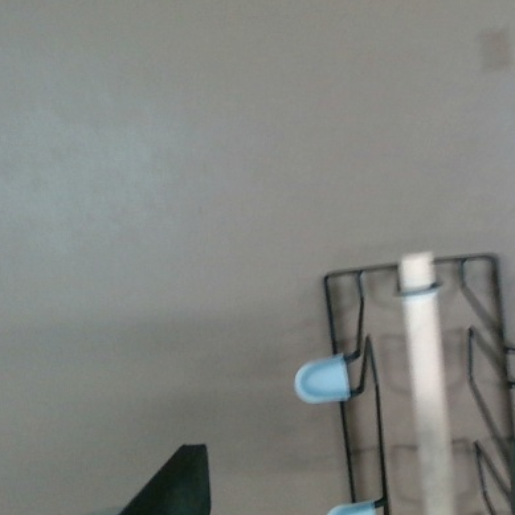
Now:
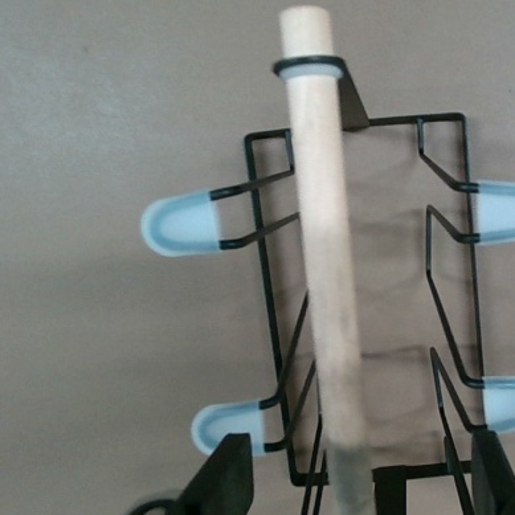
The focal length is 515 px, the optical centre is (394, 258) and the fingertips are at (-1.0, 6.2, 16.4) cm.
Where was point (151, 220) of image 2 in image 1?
[301, 377]
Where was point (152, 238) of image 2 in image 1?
[301, 390]
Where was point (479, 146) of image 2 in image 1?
[508, 277]
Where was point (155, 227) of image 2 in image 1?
[303, 381]
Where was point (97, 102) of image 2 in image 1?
[208, 249]
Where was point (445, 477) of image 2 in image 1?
out of view
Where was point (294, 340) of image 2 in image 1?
[361, 437]
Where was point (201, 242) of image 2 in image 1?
[335, 391]
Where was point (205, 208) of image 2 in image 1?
[337, 367]
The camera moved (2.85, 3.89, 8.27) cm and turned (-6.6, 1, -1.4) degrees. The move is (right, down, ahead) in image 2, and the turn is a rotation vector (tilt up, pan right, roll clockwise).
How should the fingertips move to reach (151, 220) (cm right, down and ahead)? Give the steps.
In image 1: (301, 377)
Lens distortion: small
With the camera's turn undone = (301, 377) rotated by (6.6, -1, 1.4) degrees = (291, 314)
Disparity in x = 291 - 151 = 140 px
Pixels from centre = 291 - 394 = -103 px
Depth = (focal length * move right - pixels from centre * move ahead) / disparity = (515 * 2.85 - (-103) * 8.27) / 140 = (1467.75 - (-851.81)) / 140 = 2319.56 / 140 = 16.6 cm
Right of the camera = (x - centre x) * depth / focal length = (151 - 394) * 16.6 / 515 = -7.8 cm
Down from the camera = (y - centre y) * depth / focal length = (220 - 258) * 16.6 / 515 = -1.2 cm
From the fingertips = (right, down, depth) - fingertips = (-7.8, -1.2, 16.6) - (-1.0, 6.2, 16.4) = (-6.8, -7.4, 0.2) cm
Would the fingertips close on that exact spot? no
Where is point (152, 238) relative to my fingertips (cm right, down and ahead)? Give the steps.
In image 1: (301, 390)
Lens distortion: small
With the camera's turn undone = (301, 390) rotated by (6.6, -1, 1.4) degrees = (291, 326)
Disparity in x = 291 - 152 = 139 px
Pixels from centre = 291 - 394 = -103 px
Depth = (focal length * move right - pixels from centre * move ahead) / disparity = (515 * 2.85 - (-103) * 8.27) / 139 = (1467.75 - (-851.81)) / 139 = 2319.56 / 139 = 16.7 cm
Right of the camera = (x - centre x) * depth / focal length = (152 - 394) * 16.7 / 515 = -7.8 cm
Down from the camera = (y - centre y) * depth / focal length = (238 - 258) * 16.7 / 515 = -0.6 cm
From the fingertips = (right, down, depth) - fingertips = (-7.8, -0.6, 16.7) - (-1.0, 6.2, 16.4) = (-6.8, -6.8, 0.3) cm
Would the fingertips close on that exact spot? no
